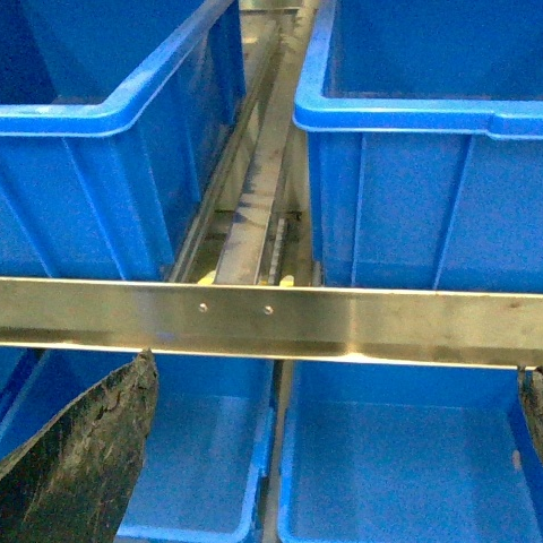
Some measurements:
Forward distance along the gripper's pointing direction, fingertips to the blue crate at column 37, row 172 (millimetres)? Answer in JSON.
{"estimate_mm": 237}
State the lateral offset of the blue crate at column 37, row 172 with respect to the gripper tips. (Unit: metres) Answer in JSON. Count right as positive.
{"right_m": -0.197}
